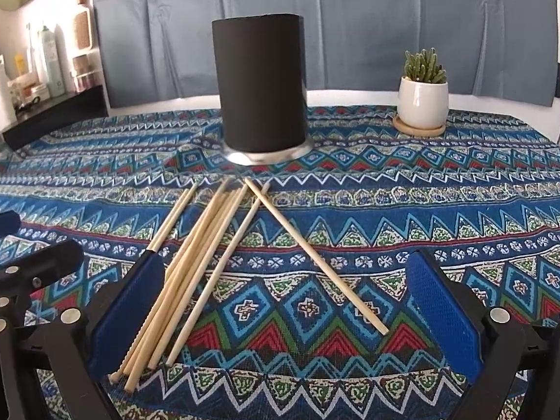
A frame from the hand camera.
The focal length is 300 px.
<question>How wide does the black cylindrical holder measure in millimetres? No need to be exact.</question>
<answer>approx. 97 mm</answer>
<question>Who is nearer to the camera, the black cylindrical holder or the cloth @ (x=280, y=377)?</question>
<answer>the cloth</answer>
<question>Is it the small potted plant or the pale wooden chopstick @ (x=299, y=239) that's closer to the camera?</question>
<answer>the pale wooden chopstick</answer>
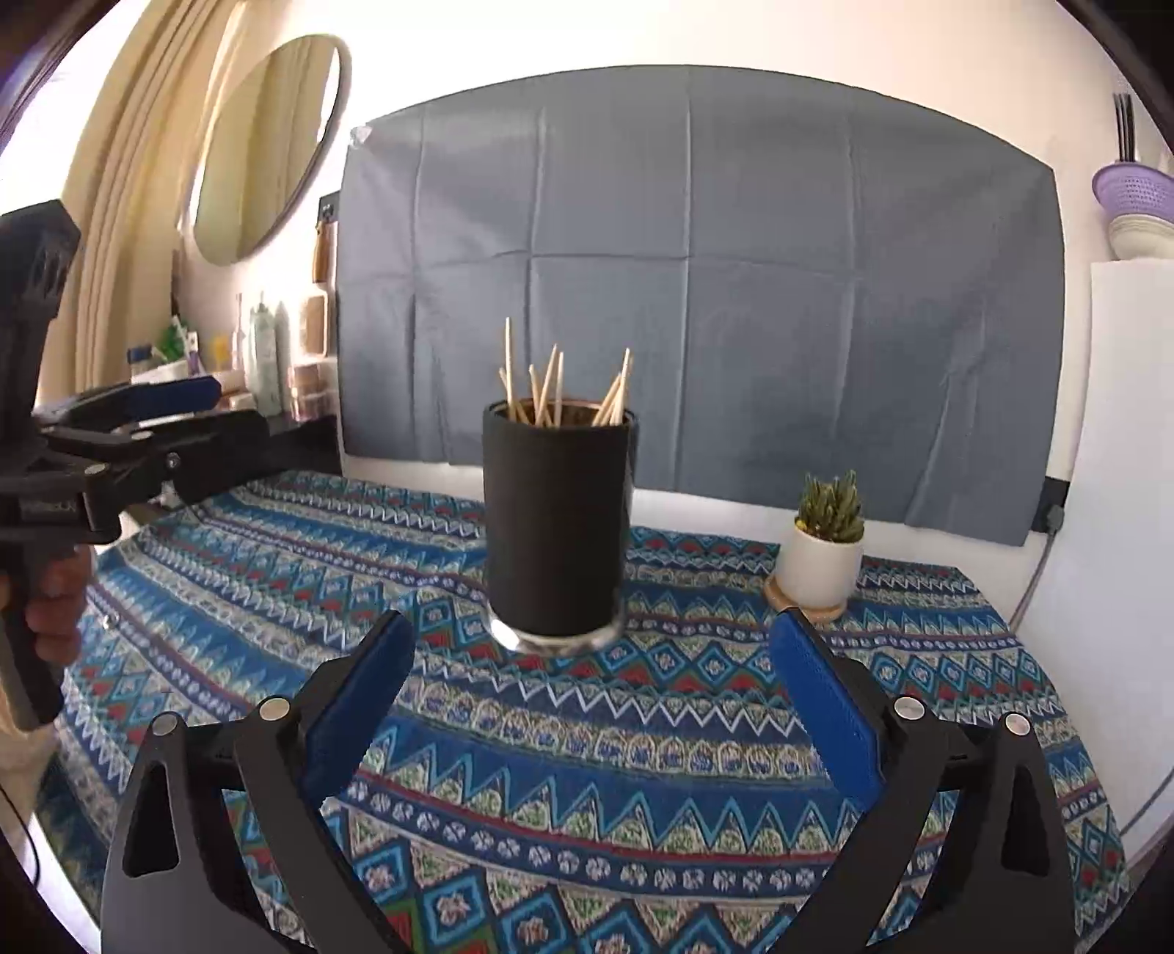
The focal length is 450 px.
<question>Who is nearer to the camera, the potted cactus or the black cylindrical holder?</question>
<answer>the black cylindrical holder</answer>
